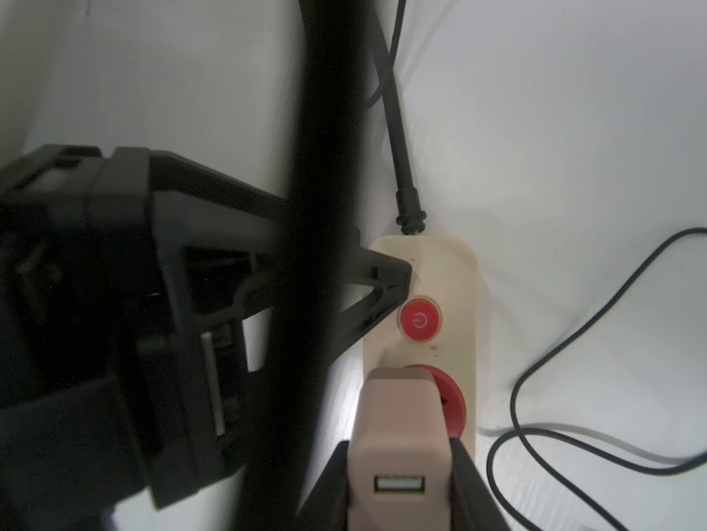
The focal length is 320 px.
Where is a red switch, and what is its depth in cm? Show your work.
Position in the image: (420, 316)
Endpoints: (400, 319), (440, 319)
Apparent size = 440 - 400 = 40 px
Actual size ≈ 1.5 cm
Depth = focal length * actual size / apparent size = 320 * 1.5 / 40 = 12.0 cm
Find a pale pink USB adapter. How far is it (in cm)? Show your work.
Position in the image: (398, 459)
Endpoints: (347, 467), (451, 468)
Apparent size = sqrt((451 - 347)^2 + (468 - 467)^2) = 104 px
Actual size ≈ 2.3 cm
Depth = focal length * actual size / apparent size = 320 * 2.3 / 104 = 7.1 cm
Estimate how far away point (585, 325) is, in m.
0.146
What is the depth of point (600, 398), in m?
0.149
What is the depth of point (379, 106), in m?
0.143
